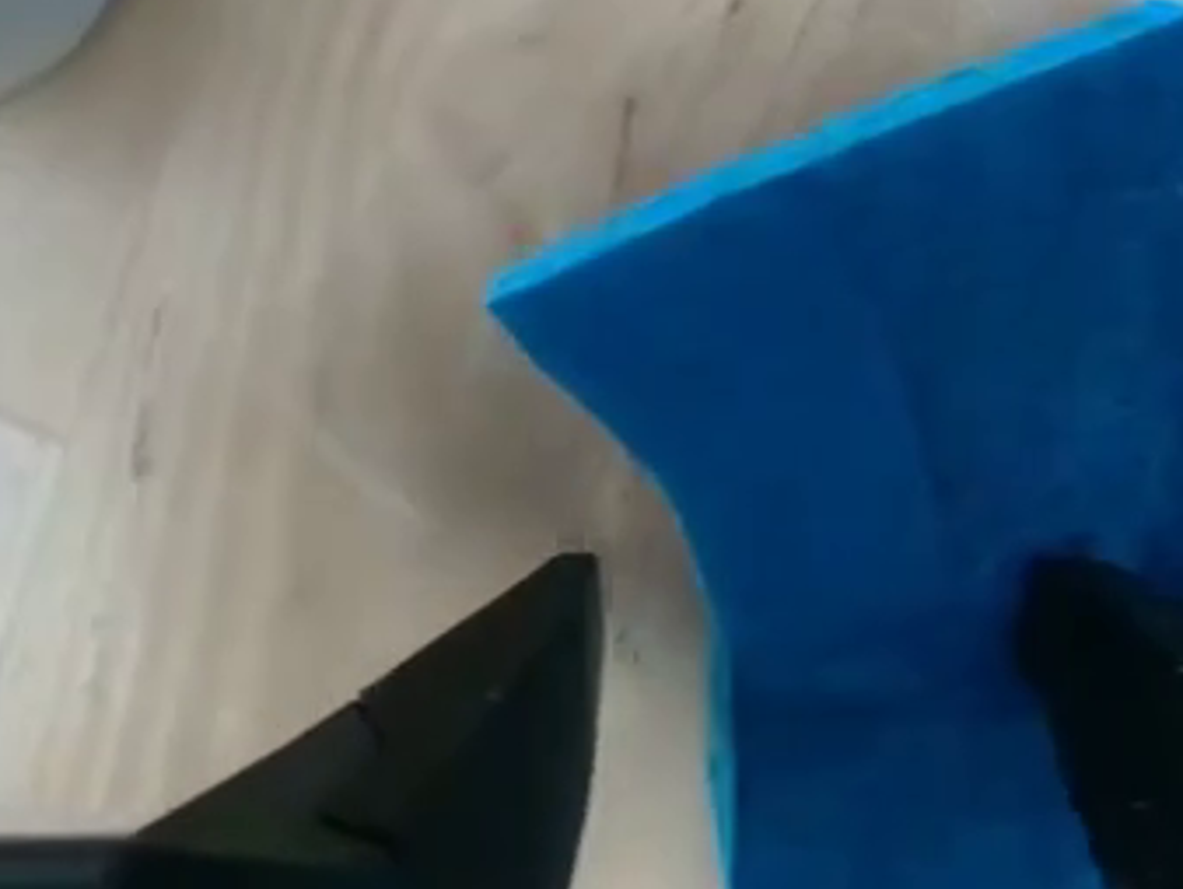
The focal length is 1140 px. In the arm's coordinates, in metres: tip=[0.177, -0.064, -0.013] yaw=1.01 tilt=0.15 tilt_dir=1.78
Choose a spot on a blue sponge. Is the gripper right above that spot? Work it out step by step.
Blue sponge: pixel (999, 449)
Going straight down, the gripper lands at: (810, 589)
Offset right in the picture ≈ 0.016 m
Offset up in the picture ≈ 0.015 m
Picture right, in the arm's axes = (cos(yaw), sin(yaw)) = (cos(1.01), sin(1.01)) = (0.532, 0.847)
Picture up, in the arm's axes = (-sin(yaw), cos(yaw)) = (-0.847, 0.532)
Move = offset right · picture right + offset up · picture up = 0.016 · (0.532, 0.847) + 0.015 · (-0.847, 0.532) = (-0.004, 0.022) m
Goal = tip + move = (0.177, -0.064) + (-0.004, 0.022) = (0.173, -0.042) m
Distance to move = √((-0.004)² + 0.022²) = 0.022 m
Lined up (within 0.02 m)? 0.022 ≥ 0.02, so no
